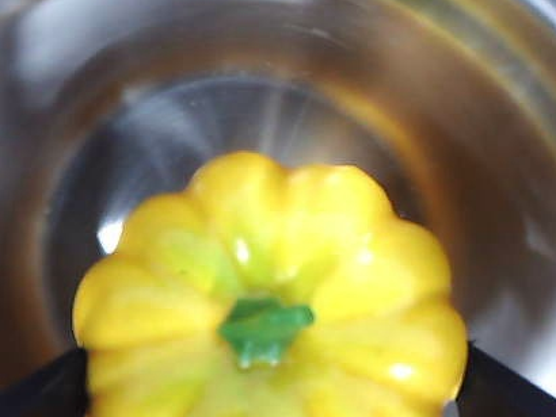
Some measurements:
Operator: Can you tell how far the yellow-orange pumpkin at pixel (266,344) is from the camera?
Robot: Around 9.7 cm
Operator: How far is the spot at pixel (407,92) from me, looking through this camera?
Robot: Around 16.4 cm
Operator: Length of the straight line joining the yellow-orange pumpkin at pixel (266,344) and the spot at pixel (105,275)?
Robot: Around 3.1 cm
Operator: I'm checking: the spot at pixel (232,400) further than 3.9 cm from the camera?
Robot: Yes
